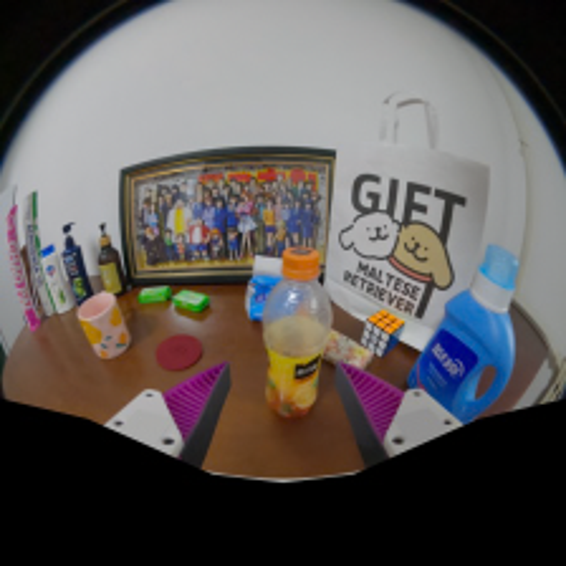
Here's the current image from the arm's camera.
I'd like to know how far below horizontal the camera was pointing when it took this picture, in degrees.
Approx. 27°.
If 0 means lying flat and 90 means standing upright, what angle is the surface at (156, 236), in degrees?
Approx. 81°.
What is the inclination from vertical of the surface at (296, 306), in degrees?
Approx. 33°.
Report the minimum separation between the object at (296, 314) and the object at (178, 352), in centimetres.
Approx. 14.8 cm.
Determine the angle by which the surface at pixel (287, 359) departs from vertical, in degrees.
Approx. 4°.
